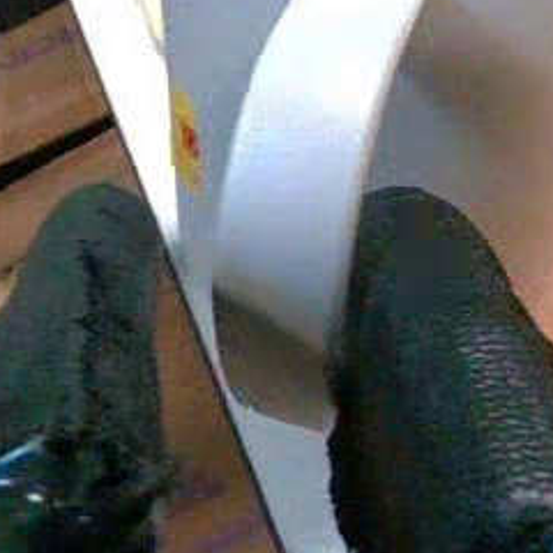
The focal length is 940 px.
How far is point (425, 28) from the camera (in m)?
0.10
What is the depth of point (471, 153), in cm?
11.7
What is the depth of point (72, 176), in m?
0.59
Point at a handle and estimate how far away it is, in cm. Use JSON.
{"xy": [309, 114], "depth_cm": 8.2}
